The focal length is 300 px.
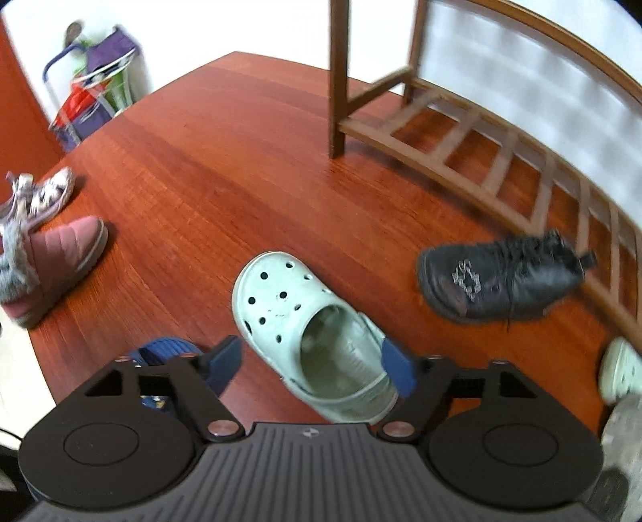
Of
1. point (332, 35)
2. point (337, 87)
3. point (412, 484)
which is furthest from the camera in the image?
point (337, 87)

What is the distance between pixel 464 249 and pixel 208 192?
29.0 cm

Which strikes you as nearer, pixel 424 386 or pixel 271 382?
pixel 424 386

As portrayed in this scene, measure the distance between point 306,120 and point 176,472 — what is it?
43.3 centimetres

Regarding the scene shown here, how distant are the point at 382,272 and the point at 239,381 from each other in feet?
0.54

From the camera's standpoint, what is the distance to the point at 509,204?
12.35 inches

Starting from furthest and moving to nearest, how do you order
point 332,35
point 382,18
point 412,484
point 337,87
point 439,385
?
point 382,18, point 337,87, point 332,35, point 439,385, point 412,484

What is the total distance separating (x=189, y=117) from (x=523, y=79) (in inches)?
21.05

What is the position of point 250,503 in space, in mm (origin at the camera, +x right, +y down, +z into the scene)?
(-9, 35, 34)

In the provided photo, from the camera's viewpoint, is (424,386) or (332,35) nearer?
(424,386)

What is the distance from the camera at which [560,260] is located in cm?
20.0

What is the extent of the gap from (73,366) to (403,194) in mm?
425

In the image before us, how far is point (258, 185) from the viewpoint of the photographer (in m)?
0.34

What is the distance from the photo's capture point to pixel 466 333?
0.813ft

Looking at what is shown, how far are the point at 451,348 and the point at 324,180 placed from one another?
0.745ft

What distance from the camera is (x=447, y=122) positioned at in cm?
39.0

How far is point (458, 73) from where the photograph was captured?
370 mm

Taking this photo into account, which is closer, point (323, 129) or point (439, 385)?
point (439, 385)

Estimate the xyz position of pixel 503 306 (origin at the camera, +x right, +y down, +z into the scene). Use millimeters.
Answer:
(176, 35, 233)

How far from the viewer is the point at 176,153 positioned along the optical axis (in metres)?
0.38

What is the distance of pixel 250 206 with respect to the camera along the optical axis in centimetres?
32.3

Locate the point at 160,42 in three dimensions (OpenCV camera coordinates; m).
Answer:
(-0.609, -0.904, 0.822)

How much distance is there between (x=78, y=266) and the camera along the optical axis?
10.72 inches
